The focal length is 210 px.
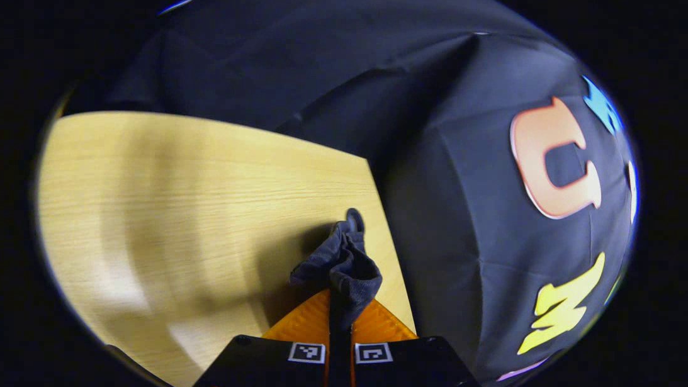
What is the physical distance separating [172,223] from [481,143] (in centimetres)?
49.2

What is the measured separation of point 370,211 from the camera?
372mm

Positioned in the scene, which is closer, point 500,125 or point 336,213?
point 336,213

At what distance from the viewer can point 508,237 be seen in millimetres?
302

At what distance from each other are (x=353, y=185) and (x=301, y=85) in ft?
1.132

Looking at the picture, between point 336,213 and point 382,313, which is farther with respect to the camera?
point 336,213

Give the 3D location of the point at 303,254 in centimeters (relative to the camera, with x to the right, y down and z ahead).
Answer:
(-4.1, 6.9, 19.1)

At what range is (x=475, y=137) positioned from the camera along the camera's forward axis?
34.6 cm

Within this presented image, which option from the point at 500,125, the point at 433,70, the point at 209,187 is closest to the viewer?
the point at 209,187

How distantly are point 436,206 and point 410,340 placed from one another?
372mm

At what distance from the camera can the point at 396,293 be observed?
34.5cm

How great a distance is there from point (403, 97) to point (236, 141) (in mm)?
413

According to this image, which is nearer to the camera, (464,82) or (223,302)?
(223,302)

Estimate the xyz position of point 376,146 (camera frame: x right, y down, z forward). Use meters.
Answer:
(0.078, -0.132, 0.476)

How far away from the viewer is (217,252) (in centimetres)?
12.0

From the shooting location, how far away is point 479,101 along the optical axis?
331 mm

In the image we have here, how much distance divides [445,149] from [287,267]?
1.268ft

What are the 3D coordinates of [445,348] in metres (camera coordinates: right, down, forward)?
(0.042, 0.070, 0.050)

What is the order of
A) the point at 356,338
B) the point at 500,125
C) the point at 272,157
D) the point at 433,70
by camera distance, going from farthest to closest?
the point at 433,70 → the point at 500,125 → the point at 272,157 → the point at 356,338

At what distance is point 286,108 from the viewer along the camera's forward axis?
1.645ft

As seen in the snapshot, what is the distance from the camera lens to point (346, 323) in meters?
0.086

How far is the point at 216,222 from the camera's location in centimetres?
12.9

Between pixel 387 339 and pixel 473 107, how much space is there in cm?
48.3
